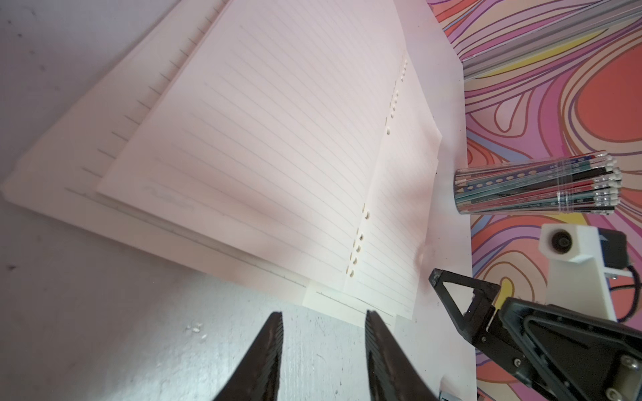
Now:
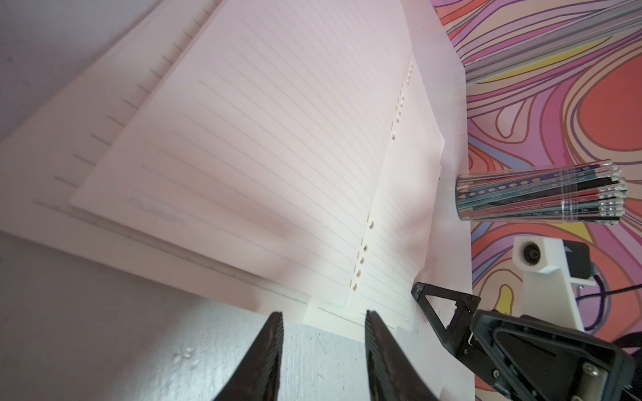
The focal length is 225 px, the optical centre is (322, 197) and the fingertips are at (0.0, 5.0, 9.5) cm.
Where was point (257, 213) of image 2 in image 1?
[258, 201]
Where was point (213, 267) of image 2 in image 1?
[218, 249]
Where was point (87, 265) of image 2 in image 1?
[111, 244]
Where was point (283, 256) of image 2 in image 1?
[283, 241]
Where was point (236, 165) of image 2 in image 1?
[238, 158]
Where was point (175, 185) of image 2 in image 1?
[184, 175]
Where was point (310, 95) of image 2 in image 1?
[306, 94]
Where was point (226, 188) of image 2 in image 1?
[230, 178]
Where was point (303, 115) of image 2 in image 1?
[299, 113]
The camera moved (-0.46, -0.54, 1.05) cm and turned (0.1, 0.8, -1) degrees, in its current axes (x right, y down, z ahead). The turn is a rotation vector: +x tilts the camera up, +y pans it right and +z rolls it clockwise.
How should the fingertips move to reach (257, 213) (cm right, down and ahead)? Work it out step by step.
Same point in image 1: (258, 201)
Lens distortion: small, but non-square pixels can throw off triangulation
Estimated depth ≈ 11.7 cm
Right of the camera = (x - centre x) · depth / focal length = (257 - 322) · 11.7 / 225 = -3.4 cm
Down from the camera = (y - centre y) · depth / focal length = (213 - 197) · 11.7 / 225 = 0.8 cm
From the fingertips = (right, down, depth) - fingertips = (-3.4, 0.8, 11.7) - (0.0, 5.0, 9.5) = (-3.4, -4.2, 2.2) cm
Would the fingertips close on that exact spot? no
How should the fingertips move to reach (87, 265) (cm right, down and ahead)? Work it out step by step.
Same point in image 1: (111, 244)
Lens distortion: small
Corrected for the turn = (111, 244) rotated by (-0.1, -0.8, 1) degrees = (104, 241)
Parallax in y = 241 - 265 = -24 px
Pixels from centre = 241 - 197 = 44 px
Depth = (focal length · move down - pixels from centre · move ahead) / parallax = (225 · (-0.54) - 44 · 1.05) / (-24) = (-121.5 - 46.2) / (-24) = -167.7 / (-24) = 7.0 cm
Right of the camera = (x - centre x) · depth / focal length = (87 - 322) · 7.0 / 225 = -7.3 cm
Down from the camera = (y - centre y) · depth / focal length = (265 - 197) · 7.0 / 225 = 2.1 cm
From the fingertips = (right, down, depth) - fingertips = (-7.3, 2.1, 7.0) - (0.0, 5.0, 9.5) = (-7.3, -2.9, -2.5) cm
Would the fingertips close on that exact spot? no
